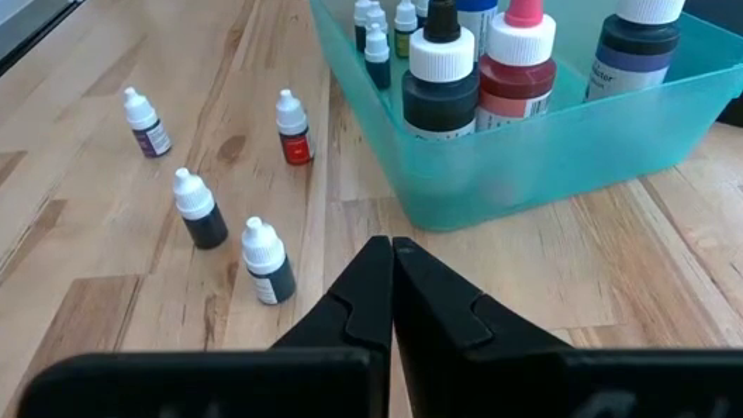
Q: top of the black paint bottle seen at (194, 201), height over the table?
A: 4.6 cm
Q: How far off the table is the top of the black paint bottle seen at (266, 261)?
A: 4.4 cm
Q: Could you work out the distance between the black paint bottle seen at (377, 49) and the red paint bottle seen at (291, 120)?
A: 10.2 cm
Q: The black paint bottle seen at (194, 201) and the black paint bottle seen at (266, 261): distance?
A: 5.5 cm
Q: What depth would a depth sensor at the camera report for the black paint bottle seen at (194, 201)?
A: 22.6 cm
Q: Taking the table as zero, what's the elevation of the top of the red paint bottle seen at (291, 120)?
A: 4.5 cm
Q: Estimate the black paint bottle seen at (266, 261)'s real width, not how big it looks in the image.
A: 1.7 cm
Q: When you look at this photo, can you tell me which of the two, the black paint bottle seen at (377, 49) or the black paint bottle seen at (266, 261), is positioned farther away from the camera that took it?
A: the black paint bottle seen at (377, 49)
